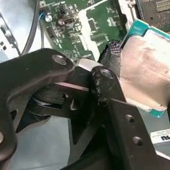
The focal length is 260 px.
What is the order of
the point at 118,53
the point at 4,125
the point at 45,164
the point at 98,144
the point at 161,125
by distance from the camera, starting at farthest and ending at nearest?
1. the point at 45,164
2. the point at 161,125
3. the point at 118,53
4. the point at 98,144
5. the point at 4,125

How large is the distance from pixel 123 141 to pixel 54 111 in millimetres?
39

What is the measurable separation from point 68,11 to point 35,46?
77 millimetres

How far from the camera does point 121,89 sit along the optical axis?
0.11m

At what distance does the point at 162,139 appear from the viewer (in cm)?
24.8

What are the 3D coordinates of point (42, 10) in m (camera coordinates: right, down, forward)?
(-0.048, -0.086, 0.317)

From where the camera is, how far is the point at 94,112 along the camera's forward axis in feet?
0.33

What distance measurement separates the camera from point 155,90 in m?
0.15

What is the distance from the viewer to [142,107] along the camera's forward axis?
0.506 ft

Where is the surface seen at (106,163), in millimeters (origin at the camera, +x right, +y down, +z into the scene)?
(6, 23, 74)

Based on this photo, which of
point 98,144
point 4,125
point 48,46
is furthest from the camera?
point 48,46

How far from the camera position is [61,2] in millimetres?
307

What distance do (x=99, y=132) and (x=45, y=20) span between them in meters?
0.26

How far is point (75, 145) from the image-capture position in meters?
0.10

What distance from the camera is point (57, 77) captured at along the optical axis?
3.97 inches

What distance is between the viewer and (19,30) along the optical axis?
352mm

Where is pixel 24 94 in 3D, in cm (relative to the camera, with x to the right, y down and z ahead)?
(-1.9, 0.3, 8.8)

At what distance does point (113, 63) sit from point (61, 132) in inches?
8.26

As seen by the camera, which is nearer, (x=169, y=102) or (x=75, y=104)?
(x=75, y=104)

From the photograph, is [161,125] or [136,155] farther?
[161,125]

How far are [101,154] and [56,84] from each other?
3.6 centimetres

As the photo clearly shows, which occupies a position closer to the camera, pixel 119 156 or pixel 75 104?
pixel 119 156

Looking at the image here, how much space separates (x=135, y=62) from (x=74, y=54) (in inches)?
8.26
